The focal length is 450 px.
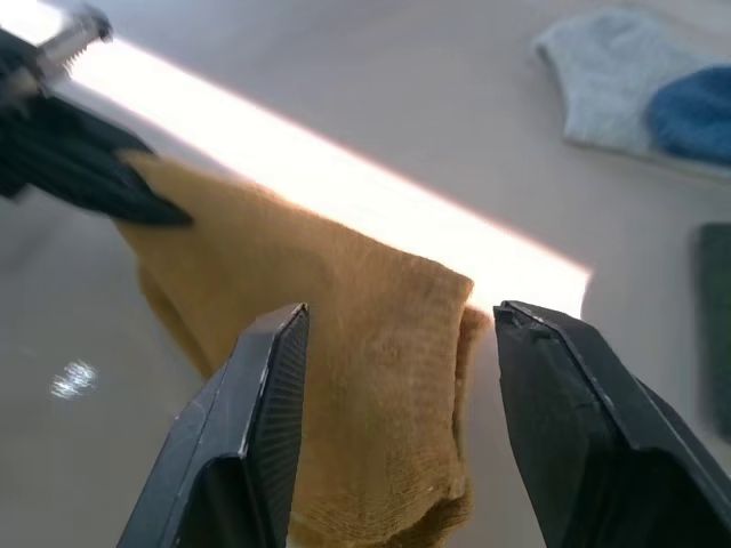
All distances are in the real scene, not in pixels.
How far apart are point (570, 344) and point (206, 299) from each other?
0.132 metres

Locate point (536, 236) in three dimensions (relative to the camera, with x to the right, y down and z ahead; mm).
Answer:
(76, -16, 193)

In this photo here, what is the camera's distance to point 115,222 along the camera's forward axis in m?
0.176

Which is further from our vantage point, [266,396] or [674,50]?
[674,50]

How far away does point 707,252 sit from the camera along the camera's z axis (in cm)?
17.8

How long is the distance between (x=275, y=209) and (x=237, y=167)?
0.078m

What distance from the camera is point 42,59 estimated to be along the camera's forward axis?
0.517 ft

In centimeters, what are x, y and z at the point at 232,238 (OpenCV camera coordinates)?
(-4.6, -1.3, 16.2)

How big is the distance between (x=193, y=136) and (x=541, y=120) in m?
0.183

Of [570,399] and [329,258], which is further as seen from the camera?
[329,258]

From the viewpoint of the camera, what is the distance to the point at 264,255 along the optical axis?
0.517 feet

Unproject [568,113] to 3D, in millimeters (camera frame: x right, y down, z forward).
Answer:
(102, -79, 219)

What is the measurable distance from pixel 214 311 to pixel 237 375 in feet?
0.338

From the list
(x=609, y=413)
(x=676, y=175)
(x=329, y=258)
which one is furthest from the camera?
(x=676, y=175)

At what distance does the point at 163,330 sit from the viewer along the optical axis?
0.603 ft

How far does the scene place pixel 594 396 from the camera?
6.3 cm

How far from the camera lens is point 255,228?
0.525 feet

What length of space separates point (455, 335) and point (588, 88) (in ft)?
0.546

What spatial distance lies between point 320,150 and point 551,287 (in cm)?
12.8

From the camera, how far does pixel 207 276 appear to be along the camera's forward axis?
0.551 feet

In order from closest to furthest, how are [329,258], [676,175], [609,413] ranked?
1. [609,413]
2. [329,258]
3. [676,175]

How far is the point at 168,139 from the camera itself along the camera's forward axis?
0.240 m

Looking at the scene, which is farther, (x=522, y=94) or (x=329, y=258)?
(x=522, y=94)
